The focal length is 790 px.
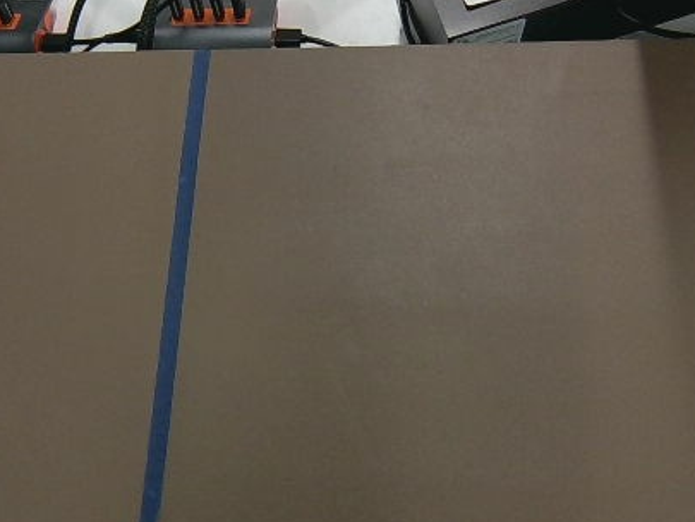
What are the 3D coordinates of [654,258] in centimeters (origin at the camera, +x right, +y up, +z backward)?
(15.8, 0.1, -41.7)

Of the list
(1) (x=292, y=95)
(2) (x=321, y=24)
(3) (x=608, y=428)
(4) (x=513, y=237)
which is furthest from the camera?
(2) (x=321, y=24)

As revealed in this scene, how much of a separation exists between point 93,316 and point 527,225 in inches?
9.34

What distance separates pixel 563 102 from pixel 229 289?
212mm

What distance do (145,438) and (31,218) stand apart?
0.143m

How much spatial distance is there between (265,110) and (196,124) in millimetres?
41

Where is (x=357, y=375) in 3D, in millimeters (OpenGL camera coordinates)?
(5, -58, -406)

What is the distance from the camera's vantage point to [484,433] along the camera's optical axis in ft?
1.294

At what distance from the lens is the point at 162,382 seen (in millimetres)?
410

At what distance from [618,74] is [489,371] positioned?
185 millimetres

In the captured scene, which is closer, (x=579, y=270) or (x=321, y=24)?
(x=579, y=270)

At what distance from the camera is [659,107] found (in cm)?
44.2

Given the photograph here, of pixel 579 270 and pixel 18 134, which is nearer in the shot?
pixel 579 270

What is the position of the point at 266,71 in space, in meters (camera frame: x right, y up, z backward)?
(-0.047, 0.111, -0.462)

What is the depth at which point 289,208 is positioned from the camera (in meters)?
0.435

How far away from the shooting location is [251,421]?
40.1 cm

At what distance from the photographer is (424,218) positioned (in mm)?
430

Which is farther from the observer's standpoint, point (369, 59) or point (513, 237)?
point (369, 59)

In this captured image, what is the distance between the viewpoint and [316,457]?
39.5cm

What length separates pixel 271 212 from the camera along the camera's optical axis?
1.427 feet

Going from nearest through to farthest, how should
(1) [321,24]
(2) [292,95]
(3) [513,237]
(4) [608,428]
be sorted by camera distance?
(4) [608,428]
(3) [513,237]
(2) [292,95]
(1) [321,24]

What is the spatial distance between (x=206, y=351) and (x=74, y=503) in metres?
0.099

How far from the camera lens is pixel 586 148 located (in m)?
0.437
